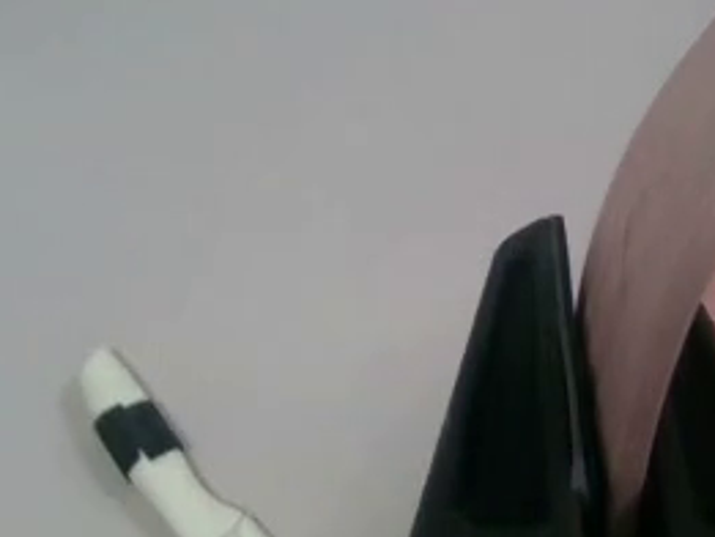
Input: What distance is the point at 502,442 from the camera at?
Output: 8.3 cm.
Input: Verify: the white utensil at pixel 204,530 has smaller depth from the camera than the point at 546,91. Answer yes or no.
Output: Yes.
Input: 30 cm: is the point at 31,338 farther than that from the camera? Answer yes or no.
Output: Yes.
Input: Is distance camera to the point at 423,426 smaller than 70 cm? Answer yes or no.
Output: Yes.
